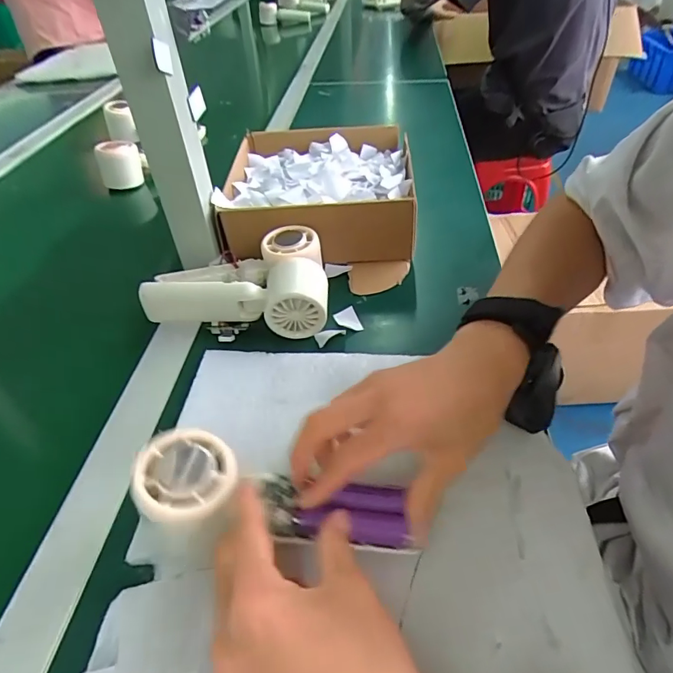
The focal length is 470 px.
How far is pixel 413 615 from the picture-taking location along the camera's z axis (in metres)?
0.263

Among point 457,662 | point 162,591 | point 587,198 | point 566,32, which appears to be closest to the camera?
point 457,662

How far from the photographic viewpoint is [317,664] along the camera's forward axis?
0.178 meters

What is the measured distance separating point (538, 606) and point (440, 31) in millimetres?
1666

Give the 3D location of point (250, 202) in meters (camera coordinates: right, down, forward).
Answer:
(-0.090, -0.140, 0.488)

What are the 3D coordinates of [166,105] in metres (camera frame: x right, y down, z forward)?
(-0.141, -0.191, 0.388)

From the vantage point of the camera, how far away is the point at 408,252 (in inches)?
19.55

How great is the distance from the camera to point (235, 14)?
6.647 feet

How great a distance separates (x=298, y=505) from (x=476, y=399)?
0.398 feet

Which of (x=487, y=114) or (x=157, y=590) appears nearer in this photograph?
(x=157, y=590)

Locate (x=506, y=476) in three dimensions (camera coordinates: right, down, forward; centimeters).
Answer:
(11.3, 9.3, 31.1)

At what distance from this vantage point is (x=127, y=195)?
694 mm

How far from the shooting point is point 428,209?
2.009ft

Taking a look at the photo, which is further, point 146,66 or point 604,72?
point 604,72

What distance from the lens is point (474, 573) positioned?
0.274 metres

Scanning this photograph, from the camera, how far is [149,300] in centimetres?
40.9

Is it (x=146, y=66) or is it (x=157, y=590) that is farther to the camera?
(x=146, y=66)

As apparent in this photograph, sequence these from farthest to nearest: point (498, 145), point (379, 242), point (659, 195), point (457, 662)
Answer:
point (498, 145) → point (379, 242) → point (659, 195) → point (457, 662)

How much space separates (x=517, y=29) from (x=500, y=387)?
49.61 inches

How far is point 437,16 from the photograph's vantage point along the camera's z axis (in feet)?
4.673

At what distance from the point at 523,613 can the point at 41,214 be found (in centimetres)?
74.6

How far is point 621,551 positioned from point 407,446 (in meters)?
0.253

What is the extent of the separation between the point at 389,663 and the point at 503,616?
105 millimetres
